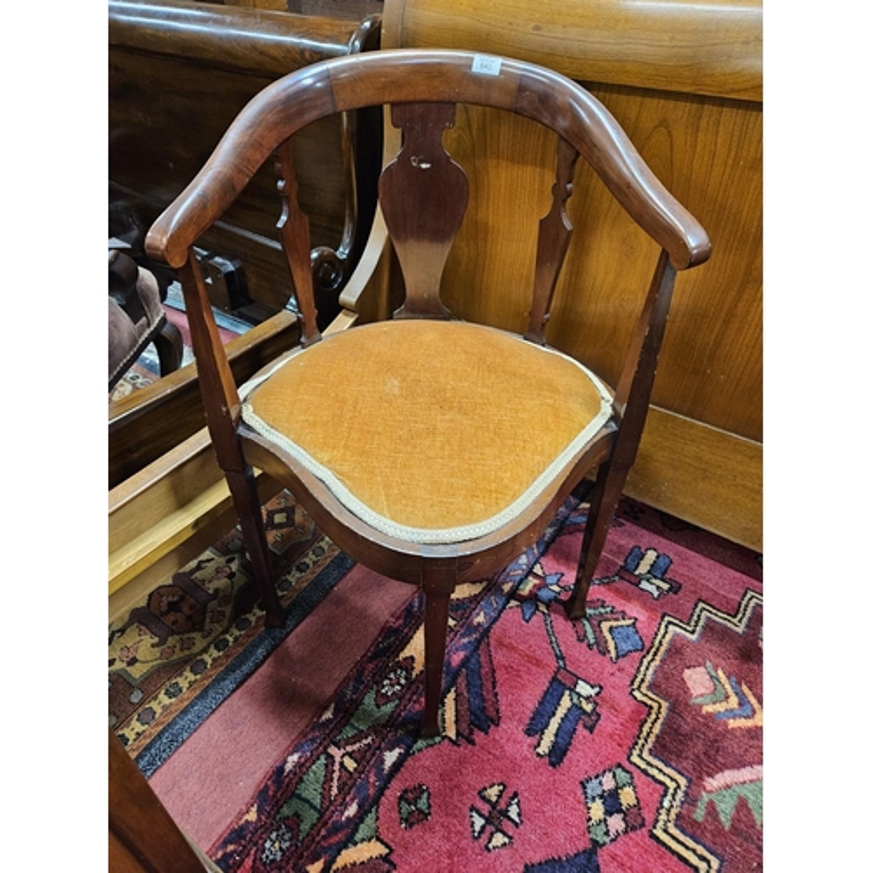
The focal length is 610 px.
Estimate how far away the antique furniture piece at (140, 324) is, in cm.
110.9
